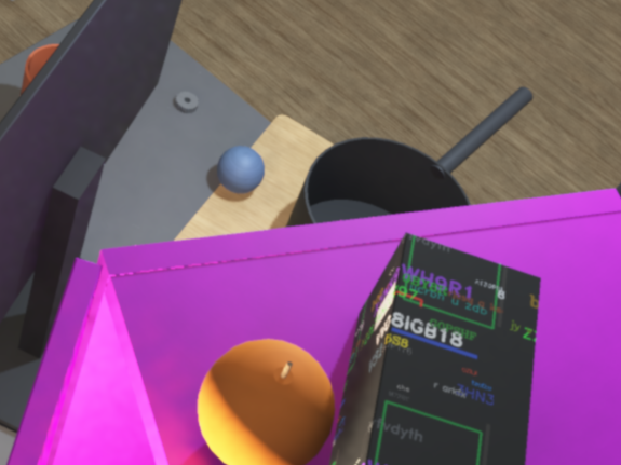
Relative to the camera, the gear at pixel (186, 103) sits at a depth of 1.60 meters.
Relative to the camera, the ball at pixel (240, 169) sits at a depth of 1.50 meters.
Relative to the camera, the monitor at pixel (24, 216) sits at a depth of 1.07 meters.
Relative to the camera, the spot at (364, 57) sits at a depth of 2.85 meters.
